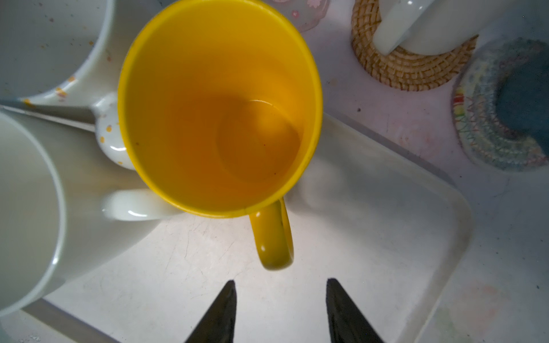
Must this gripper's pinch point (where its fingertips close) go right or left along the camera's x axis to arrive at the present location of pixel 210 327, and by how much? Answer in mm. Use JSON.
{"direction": "left", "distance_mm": 23}

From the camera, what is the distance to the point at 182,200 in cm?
8.1

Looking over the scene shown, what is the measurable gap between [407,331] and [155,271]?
9.26 inches

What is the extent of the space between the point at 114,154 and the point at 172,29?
0.194ft

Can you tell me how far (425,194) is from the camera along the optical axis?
170mm

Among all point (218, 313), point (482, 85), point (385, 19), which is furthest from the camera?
point (482, 85)

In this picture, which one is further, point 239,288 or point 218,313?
point 239,288

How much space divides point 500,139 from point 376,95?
0.362 feet

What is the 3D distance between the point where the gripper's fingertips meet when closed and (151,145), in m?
0.087

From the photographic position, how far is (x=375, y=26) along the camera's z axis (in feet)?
0.540

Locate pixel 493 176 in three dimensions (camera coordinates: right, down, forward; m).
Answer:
(0.192, -0.002, 0.170)

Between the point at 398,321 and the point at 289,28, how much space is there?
0.225 metres

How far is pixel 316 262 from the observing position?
17.4 centimetres

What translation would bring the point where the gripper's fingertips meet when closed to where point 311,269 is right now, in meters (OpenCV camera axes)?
(0.030, 0.026, 0.079)

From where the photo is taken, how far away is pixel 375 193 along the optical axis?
0.564ft

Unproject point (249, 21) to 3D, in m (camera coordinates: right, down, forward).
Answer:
(-0.011, -0.060, 0.079)

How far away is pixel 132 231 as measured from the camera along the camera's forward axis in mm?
108

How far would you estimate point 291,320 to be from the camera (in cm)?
17.6

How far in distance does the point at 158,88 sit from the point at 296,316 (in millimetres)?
193

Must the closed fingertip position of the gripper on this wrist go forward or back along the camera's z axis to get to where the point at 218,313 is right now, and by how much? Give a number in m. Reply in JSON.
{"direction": "back", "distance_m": 0.024}

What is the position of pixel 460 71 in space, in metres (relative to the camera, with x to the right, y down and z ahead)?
(0.162, -0.088, 0.170)

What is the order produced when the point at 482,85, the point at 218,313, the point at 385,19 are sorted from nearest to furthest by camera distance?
the point at 218,313 < the point at 385,19 < the point at 482,85

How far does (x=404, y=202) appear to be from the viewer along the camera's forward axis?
0.171 metres

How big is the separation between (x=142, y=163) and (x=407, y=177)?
0.193 metres

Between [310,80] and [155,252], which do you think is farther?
[155,252]

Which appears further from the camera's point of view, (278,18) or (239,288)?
(239,288)

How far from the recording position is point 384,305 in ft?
0.567
